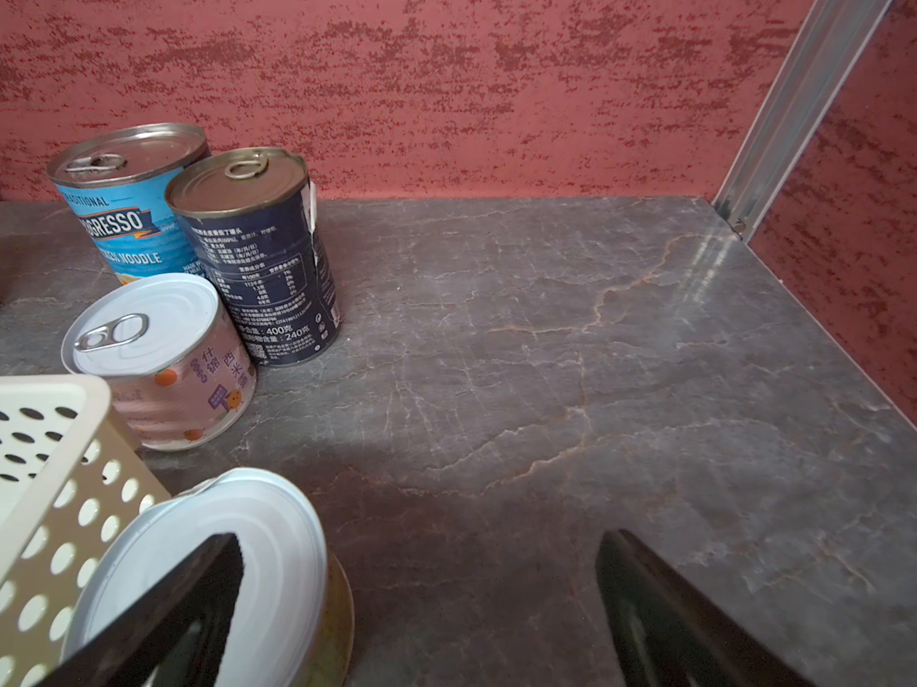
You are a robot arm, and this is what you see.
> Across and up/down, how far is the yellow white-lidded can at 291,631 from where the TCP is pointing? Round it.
Left by 4 cm, then down by 3 cm
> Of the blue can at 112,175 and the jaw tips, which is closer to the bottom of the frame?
The jaw tips
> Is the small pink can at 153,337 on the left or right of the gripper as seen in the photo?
Left
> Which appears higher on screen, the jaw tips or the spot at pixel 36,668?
The jaw tips
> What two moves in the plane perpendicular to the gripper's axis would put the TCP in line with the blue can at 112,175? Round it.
Left by 17 cm, then up by 7 cm
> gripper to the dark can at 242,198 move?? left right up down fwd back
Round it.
Left by 9 cm, then up by 6 cm, then forward by 14 cm
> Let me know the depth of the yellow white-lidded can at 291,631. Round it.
About 11 cm
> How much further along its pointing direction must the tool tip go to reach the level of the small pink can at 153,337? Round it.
About 11 cm
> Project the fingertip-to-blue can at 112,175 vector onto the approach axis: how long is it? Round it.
About 16 cm
